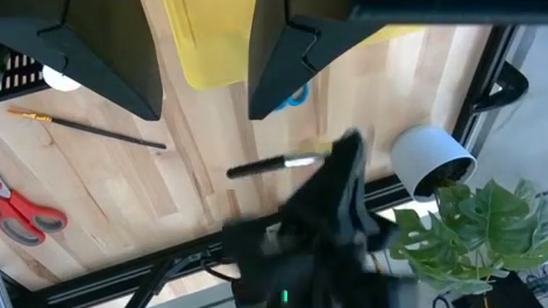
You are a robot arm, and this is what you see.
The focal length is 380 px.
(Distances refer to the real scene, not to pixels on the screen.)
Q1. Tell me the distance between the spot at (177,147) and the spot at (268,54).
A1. 40.3 cm

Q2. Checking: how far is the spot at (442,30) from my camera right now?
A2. 47.4 cm

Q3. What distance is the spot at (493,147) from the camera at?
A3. 242.0 cm

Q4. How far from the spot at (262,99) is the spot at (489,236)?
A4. 46.2 cm

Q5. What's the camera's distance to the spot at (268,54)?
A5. 7.3 cm

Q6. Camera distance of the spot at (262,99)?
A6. 9.0 cm

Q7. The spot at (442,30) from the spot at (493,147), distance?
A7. 225.3 cm

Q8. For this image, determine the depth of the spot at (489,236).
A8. 46.0 cm

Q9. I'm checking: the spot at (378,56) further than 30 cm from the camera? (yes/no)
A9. yes

